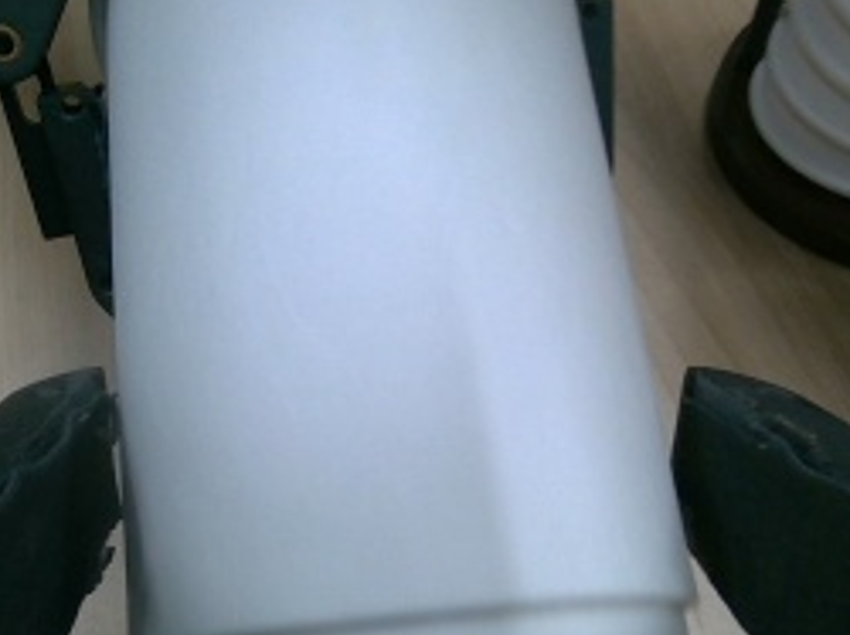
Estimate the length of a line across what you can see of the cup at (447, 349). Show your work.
True size ~ 5.9 cm
Endpoints: (119, 369), (645, 338)
Size in pixels = sqrt((645 - 119)**2 + (369 - 338)**2) = 527 px
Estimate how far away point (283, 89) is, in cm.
7.7
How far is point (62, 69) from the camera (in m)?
0.275
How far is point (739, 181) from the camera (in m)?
0.215
